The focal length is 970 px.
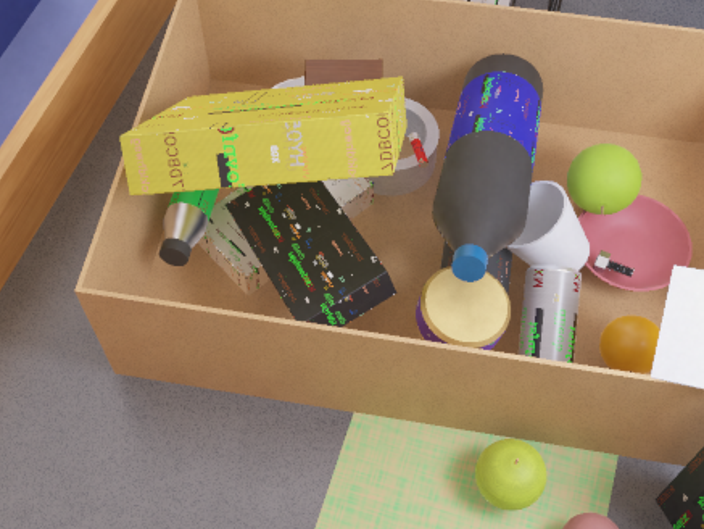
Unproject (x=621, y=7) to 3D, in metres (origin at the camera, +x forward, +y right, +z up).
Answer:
(1.245, 0.340, 0.325)

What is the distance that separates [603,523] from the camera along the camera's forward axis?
0.848 meters

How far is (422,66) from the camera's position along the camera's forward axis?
1098mm

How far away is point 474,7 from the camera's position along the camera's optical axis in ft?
3.318

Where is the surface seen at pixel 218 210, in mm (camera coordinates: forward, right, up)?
(1030, -142, 57)

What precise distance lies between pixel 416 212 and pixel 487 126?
6.47 inches

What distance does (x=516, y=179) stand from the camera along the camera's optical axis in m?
0.897

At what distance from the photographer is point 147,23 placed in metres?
1.182

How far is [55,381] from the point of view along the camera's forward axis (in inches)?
38.28

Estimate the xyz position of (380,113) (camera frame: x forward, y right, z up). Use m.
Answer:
(0.771, 0.023, 0.119)

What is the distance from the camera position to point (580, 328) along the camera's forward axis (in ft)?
3.298

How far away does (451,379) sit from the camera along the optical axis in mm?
855

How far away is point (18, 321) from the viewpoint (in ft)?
3.304
